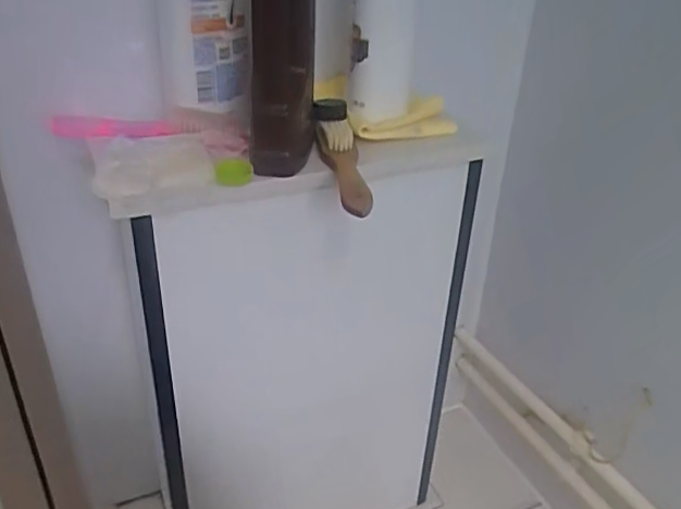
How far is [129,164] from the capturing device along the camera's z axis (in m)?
0.541

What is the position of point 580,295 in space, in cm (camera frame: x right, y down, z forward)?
(37.7, 6.4, 99.2)

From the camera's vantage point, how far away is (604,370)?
1.053 meters

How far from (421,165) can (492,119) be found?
232 mm

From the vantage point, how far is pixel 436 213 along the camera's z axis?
2.085ft

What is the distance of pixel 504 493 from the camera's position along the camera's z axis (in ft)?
3.311

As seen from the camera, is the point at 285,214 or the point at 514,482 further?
the point at 514,482

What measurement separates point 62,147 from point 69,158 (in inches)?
0.51

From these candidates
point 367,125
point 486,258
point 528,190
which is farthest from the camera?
point 486,258

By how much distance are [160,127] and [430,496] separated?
0.689 metres

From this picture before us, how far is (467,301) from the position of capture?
1028 mm

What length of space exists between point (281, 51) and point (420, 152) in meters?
0.180

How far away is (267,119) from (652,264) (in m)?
0.711

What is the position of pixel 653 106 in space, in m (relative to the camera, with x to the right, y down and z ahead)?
(0.411, -0.195, 0.829)

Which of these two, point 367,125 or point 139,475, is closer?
point 367,125

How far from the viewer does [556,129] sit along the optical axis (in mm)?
827

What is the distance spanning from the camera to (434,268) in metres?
0.683

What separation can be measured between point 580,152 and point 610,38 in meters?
0.153

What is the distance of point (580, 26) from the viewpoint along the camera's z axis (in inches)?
28.93

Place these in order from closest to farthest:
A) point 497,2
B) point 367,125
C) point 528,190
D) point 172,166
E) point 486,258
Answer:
point 172,166 → point 367,125 → point 497,2 → point 528,190 → point 486,258

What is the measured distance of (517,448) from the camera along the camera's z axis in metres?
1.018

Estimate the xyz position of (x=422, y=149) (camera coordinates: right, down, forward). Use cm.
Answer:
(7.9, -10.1, 60.6)

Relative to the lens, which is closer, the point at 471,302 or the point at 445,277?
the point at 445,277
